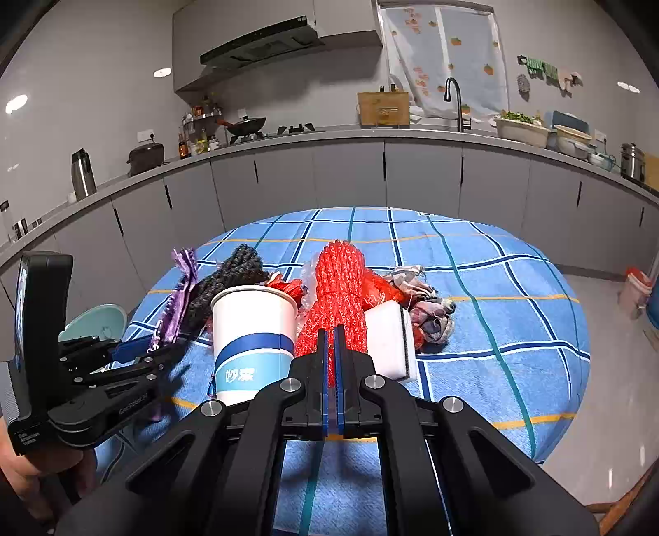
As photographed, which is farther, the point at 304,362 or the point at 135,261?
the point at 135,261

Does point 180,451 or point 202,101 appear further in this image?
point 202,101

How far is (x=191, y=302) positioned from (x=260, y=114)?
7.067 ft

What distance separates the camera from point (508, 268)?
28.4 centimetres

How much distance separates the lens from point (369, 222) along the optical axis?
47.6cm

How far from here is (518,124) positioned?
3.059ft

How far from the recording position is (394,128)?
152.5 centimetres

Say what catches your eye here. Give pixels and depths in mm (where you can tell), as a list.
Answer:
- purple wrapper (177, 305): 205 mm
- white sponge block (389, 337): 159 mm
- red mesh net (338, 288)
- crumpled checked cloth (428, 317): 199 mm

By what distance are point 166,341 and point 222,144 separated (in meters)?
2.174

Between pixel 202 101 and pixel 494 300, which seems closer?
pixel 494 300

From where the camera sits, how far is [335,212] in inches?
20.61

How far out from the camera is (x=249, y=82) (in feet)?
5.596

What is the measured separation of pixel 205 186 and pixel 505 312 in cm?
186.5

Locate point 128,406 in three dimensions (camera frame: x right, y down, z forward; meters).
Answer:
(-0.111, 0.077, 0.095)

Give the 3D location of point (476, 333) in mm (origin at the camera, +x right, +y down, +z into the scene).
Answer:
(146, 61, 211)

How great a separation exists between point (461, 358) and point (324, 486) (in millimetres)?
153

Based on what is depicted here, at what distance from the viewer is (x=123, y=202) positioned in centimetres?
102.3

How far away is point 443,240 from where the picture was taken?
36.8cm
